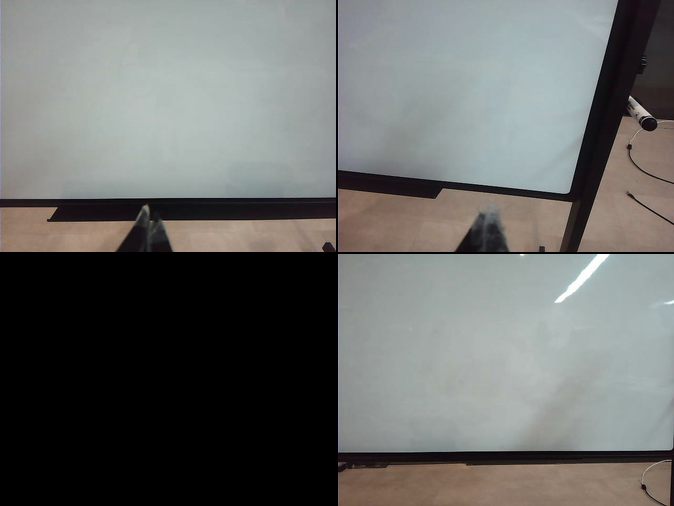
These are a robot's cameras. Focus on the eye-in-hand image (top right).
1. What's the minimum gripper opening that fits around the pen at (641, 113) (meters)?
About 0.015 meters, judging by the image.
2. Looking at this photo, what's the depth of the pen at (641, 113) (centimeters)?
Roughly 26.1 centimeters.
